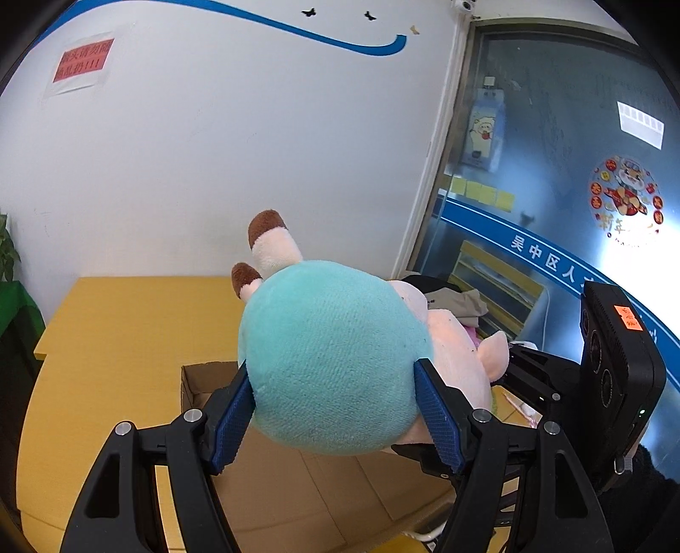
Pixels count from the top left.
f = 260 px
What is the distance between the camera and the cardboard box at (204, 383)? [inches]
Close to 16 inches.
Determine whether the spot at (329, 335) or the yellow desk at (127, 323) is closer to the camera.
It's the spot at (329, 335).
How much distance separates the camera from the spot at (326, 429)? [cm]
Somewhere near 10 centimetres.
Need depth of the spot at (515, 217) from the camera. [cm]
It's 77 centimetres away.
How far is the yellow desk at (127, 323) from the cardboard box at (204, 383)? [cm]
approx 33 centimetres
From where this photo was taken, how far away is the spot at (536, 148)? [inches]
About 25 inches from the camera.
